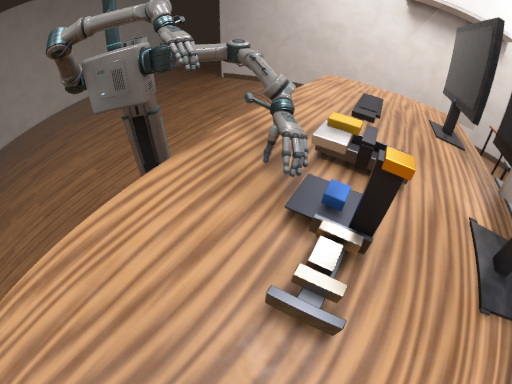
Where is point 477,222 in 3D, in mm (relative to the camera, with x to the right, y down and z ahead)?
(689, 95, 435)

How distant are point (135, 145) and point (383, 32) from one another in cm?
388.1

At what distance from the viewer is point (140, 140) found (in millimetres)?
1021

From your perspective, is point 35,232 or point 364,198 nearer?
point 364,198

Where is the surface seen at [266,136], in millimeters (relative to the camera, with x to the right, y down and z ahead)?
(37, -196, 765)

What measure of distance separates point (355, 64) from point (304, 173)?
145.23 inches

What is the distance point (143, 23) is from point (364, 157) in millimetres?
8033

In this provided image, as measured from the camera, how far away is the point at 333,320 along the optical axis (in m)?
0.248

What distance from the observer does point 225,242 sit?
16.85 inches

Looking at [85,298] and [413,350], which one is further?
[85,298]

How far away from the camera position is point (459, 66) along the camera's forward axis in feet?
2.399

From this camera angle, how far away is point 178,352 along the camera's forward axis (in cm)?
26.2

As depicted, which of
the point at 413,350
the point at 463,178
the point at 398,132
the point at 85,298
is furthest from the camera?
the point at 398,132

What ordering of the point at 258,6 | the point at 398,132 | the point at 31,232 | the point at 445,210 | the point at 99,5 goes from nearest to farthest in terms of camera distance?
the point at 445,210
the point at 398,132
the point at 31,232
the point at 258,6
the point at 99,5

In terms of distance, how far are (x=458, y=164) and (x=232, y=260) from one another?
104.1 centimetres

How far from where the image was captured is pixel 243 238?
1.432 feet

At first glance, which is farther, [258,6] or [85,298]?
[258,6]

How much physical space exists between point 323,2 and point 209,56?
3652mm

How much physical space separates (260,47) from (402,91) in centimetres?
286.0

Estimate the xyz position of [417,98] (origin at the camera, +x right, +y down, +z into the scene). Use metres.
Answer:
(2.750, -1.592, 2.824)

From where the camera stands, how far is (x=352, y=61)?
10.256ft

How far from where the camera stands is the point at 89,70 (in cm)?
58.5

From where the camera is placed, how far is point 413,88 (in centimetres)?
277.4
